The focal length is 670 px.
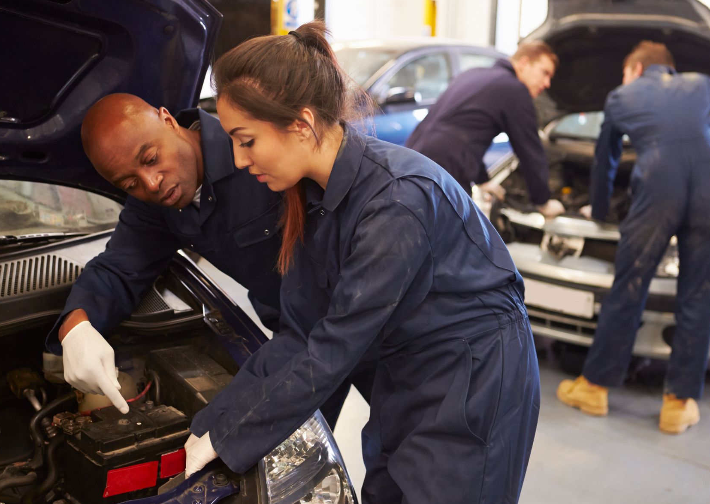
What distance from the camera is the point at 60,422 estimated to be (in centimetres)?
144

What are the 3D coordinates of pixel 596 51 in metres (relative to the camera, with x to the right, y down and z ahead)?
(1.29, -1.07, 3.60)

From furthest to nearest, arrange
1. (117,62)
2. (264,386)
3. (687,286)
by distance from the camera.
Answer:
(687,286)
(117,62)
(264,386)

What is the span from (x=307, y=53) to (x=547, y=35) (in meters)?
2.53

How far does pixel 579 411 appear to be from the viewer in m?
2.90

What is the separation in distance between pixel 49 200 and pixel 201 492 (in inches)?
41.7

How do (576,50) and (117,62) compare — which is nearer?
(117,62)

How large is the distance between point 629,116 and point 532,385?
1.90 metres

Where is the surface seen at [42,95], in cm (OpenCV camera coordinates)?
(-75, -37, 160)

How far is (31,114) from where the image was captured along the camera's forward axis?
162 centimetres

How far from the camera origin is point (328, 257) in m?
1.28

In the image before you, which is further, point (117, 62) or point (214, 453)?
point (117, 62)

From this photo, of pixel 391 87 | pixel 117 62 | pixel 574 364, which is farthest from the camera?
pixel 391 87

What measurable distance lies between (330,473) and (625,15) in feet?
8.85

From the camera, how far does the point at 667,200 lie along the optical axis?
2.71 meters

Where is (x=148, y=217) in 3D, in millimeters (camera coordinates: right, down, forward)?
(-518, -87, 1683)

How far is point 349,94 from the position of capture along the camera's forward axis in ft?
4.08

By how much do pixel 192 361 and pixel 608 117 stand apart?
222cm

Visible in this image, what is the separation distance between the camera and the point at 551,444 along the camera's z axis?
8.60 ft

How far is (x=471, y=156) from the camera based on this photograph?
298 cm

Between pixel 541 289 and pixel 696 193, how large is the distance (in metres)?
0.74

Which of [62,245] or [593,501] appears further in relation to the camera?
[593,501]

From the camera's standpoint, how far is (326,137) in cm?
120
